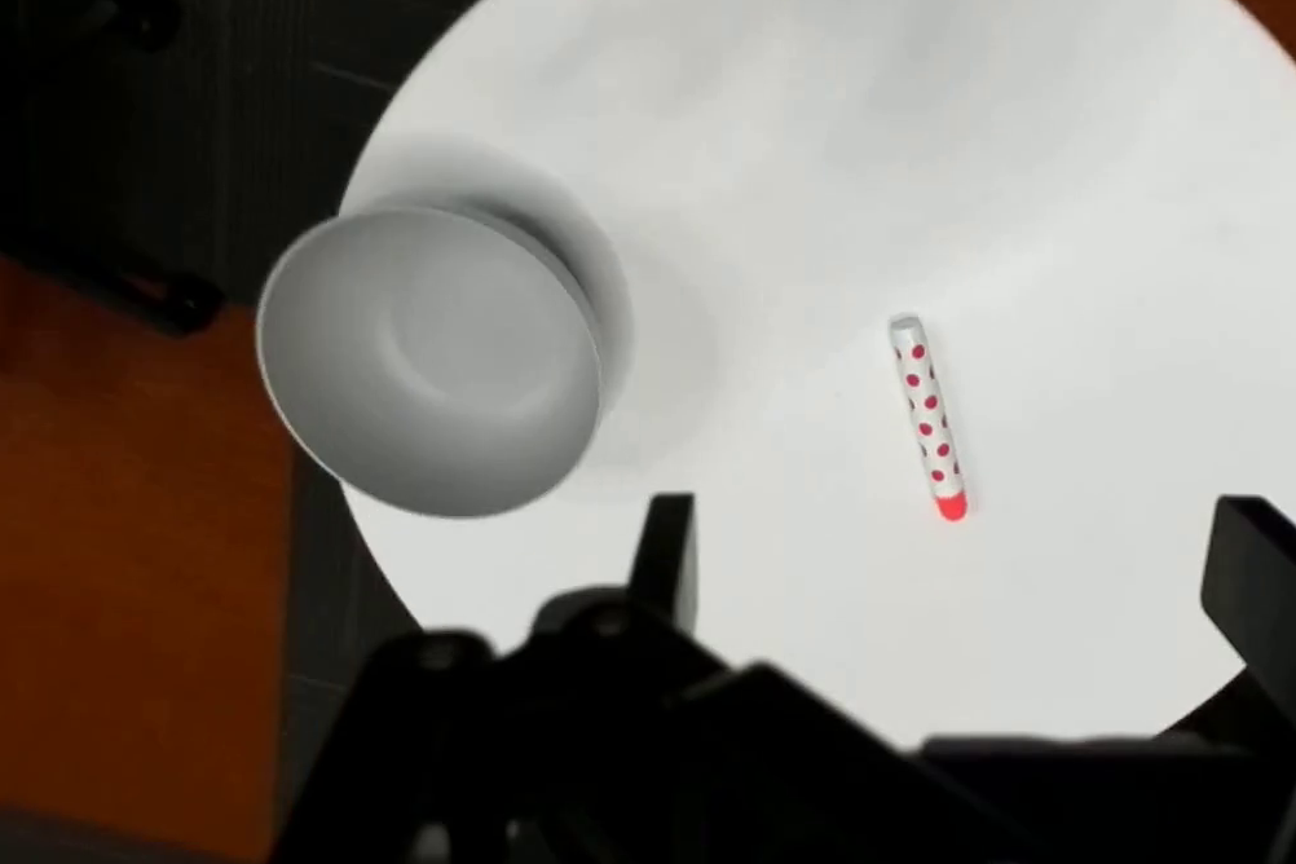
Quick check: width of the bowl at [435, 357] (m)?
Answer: Around 0.172 m, I'd say.
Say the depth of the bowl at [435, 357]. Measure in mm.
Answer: That's 538 mm.
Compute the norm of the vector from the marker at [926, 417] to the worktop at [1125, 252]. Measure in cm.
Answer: They're about 13.5 cm apart.
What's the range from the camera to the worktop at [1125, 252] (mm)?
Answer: That's 493 mm.
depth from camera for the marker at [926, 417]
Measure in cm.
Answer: The marker at [926, 417] sits about 53.3 cm away.
